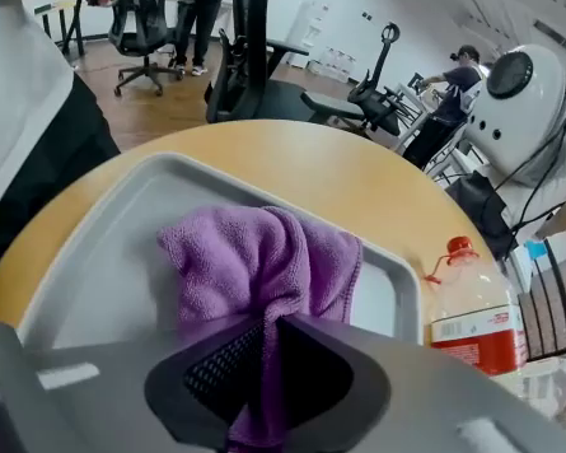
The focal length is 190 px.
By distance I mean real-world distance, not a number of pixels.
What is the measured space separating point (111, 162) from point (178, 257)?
132 millimetres

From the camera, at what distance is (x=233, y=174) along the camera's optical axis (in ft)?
0.598

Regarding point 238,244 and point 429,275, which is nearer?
point 238,244

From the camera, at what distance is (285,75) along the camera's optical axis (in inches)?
89.97

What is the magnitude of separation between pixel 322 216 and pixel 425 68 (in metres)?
4.510

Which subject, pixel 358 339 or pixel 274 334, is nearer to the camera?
pixel 358 339

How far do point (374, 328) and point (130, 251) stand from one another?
0.622 feet

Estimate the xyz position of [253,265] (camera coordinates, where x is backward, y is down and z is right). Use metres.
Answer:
(-0.112, 0.023, -0.017)

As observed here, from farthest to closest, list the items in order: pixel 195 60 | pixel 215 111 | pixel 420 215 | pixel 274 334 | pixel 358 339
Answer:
pixel 195 60 → pixel 215 111 → pixel 420 215 → pixel 274 334 → pixel 358 339

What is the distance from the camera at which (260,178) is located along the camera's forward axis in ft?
0.630

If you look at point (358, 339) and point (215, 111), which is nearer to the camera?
point (358, 339)

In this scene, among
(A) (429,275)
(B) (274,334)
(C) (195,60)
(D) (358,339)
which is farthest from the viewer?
(C) (195,60)

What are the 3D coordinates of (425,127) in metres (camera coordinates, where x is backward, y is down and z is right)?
(-1.439, -0.904, 1.330)

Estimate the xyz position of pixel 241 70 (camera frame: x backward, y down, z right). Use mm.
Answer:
(-538, -532, -140)

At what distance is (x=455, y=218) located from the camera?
35.2 centimetres

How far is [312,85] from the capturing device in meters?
2.388

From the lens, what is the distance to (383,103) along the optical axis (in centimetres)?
159.8

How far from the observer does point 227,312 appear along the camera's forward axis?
0.347 ft

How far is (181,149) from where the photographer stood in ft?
0.572

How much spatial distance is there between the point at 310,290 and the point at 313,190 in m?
0.128

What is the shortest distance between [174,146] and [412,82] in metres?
3.860

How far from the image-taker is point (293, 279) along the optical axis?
0.354ft
